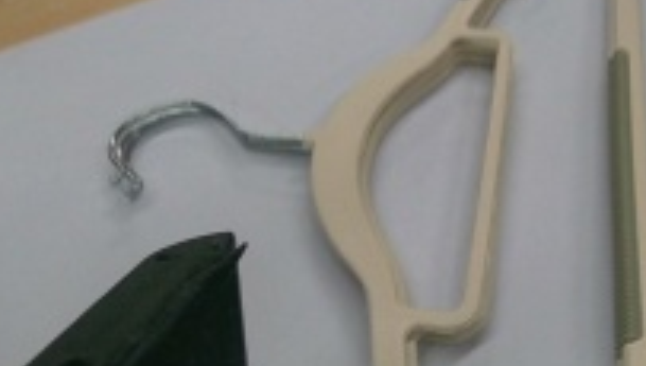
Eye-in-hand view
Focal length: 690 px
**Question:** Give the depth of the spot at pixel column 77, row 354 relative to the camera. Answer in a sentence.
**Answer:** The spot at pixel column 77, row 354 is at a depth of 7.2 cm.

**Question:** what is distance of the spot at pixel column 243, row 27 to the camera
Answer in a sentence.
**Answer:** The distance between the camera and the spot at pixel column 243, row 27 comes out to 35.5 cm.

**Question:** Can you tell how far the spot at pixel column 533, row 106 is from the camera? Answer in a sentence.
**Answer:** The spot at pixel column 533, row 106 sits 29.8 cm from the camera.

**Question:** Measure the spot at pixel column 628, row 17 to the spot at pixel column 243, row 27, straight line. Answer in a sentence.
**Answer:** The actual distance between the spot at pixel column 628, row 17 and the spot at pixel column 243, row 27 is close to 18.9 cm.

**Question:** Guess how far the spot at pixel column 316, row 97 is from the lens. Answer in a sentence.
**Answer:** The spot at pixel column 316, row 97 has a depth from the camera of 31.4 cm.

